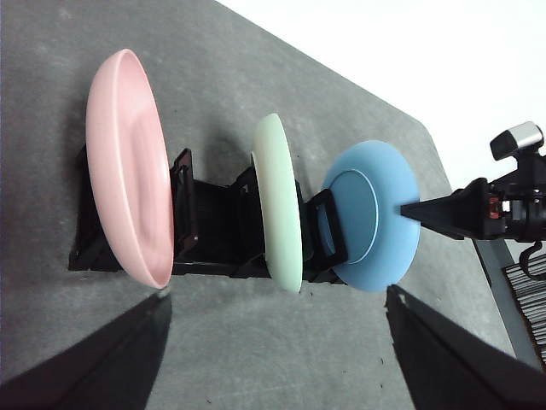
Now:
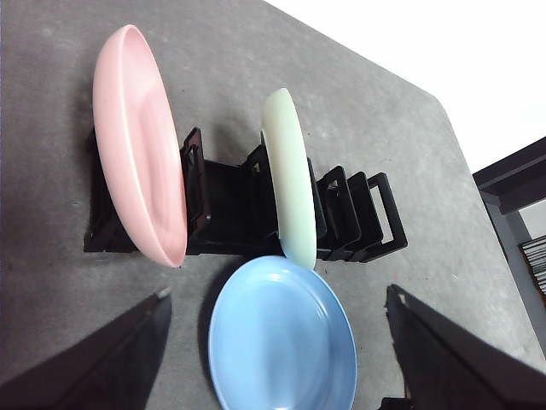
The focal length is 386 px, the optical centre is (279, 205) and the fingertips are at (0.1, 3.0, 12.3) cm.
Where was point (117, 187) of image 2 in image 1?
[106, 208]
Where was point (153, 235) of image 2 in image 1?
[138, 253]
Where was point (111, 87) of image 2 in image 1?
[105, 110]
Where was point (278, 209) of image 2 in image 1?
[265, 231]
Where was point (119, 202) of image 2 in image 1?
[105, 220]
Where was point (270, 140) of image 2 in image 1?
[260, 163]
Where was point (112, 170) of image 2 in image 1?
[102, 191]
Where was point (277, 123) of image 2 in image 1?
[267, 147]
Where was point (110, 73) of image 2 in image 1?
[104, 95]
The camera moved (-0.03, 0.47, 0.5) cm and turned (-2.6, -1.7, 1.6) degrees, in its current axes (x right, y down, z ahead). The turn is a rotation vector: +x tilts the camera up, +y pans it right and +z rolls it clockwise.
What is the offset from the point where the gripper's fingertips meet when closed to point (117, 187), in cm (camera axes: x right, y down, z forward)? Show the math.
Same point in image 1: (106, 208)
Lens distortion: small
Without the rotation = (106, 208) rotated by (2.6, 1.7, -1.6) degrees = (119, 195)
Parallax in y = 195 − 187 = 8 px, too small to triangulate
Depth ≈ 24.8 cm
Right of the camera = (x − centre x) × depth ÷ focal length = (117 − 279) × 24.8 ÷ 386 = -10.4 cm
Down from the camera = (y − centre y) × depth ÷ focal length = (187 − 205) × 24.8 ÷ 386 = -1.2 cm
From the fingertips = (right, down, depth) − fingertips = (-10.4, -1.2, 24.8) − (0.1, 3.0, 12.3) = (-10.5, -4.2, 12.5) cm
Between the fingers? no
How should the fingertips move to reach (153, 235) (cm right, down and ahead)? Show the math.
Same point in image 1: (138, 253)
Lens distortion: small
Without the rotation = (138, 253) rotated by (2.6, 1.7, -1.6) degrees = (153, 239)
Parallax in y = 239 − 235 = 4 px, too small to triangulate
Depth ≈ 26.7 cm
Right of the camera = (x − centre x) × depth ÷ focal length = (153 − 279) × 26.7 ÷ 386 = -8.7 cm
Down from the camera = (y − centre y) × depth ÷ focal length = (235 − 205) × 26.7 ÷ 386 = 2.1 cm
From the fingertips = (right, down, depth) − fingertips = (-8.7, 2.1, 26.7) − (0.1, 3.0, 12.3) = (-8.8, -0.9, 14.4) cm
Between the fingers? no
